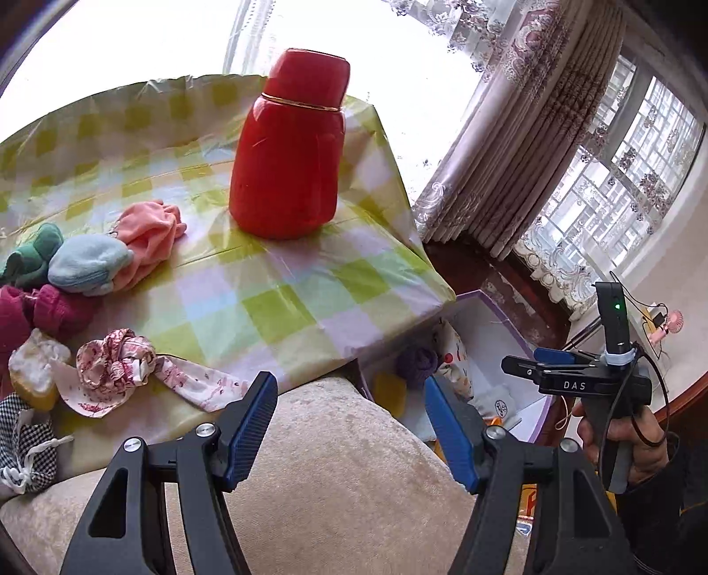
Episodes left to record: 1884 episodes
**Question:** how far is it the floral scrunchie at column 117, row 362 to the point at column 311, row 266
[cm]
**Answer:** 23.3 centimeters.

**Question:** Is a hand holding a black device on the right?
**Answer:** Yes, a hand on the right is holding a black device.

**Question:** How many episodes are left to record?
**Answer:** There are 1884 episodes left to record.

**Question:** From the camera's point of view, is the floral scrunchie at column 117, row 362 more than 30 centimeters away? Reply YES or NO.
**Answer:** NO.

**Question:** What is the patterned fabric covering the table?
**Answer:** A checked tablecloth

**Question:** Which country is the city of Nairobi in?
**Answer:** Nairobi is in Kenya.

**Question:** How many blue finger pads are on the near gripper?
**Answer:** Two pads

